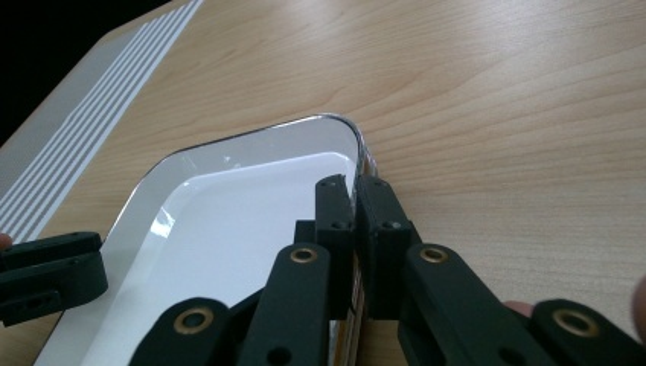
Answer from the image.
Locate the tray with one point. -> (x=229, y=221)
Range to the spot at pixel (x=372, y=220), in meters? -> ~0.078 meters
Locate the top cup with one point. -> Top cup not found
